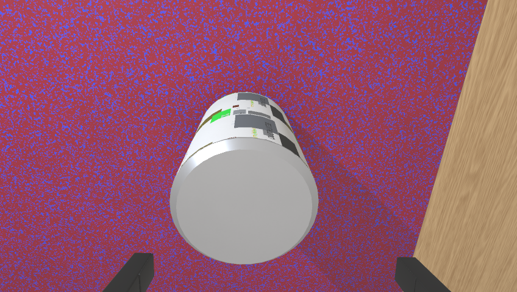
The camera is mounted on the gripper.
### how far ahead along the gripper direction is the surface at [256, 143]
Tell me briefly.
Around 1.7 cm to go.

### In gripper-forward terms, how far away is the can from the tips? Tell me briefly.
That'd be 1.9 cm.

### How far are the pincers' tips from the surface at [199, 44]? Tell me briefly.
Something like 16.5 cm.

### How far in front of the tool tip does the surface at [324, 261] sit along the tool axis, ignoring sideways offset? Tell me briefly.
15.9 cm forward.

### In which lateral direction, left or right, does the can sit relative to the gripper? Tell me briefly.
That's left.

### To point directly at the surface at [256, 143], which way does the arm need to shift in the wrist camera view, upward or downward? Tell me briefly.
Up from the camera's view.

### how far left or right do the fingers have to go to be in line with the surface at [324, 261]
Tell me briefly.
My estimate is 6.1 cm to the right.

